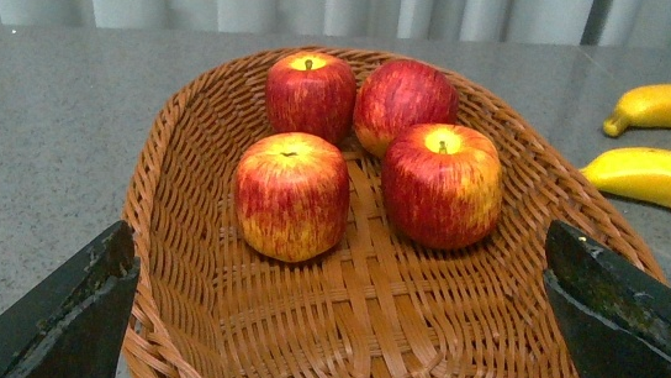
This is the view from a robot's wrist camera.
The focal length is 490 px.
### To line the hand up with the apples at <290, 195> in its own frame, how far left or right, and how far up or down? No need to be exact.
Left: 1 centimeter; down: 9 centimeters

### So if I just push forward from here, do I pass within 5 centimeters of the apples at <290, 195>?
No

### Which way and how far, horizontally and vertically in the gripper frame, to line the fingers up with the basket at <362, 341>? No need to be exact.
Right: 3 centimeters; down: 14 centimeters

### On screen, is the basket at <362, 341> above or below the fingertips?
Below

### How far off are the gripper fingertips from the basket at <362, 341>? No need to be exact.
16 centimeters

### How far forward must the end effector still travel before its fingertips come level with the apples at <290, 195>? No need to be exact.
12 centimeters

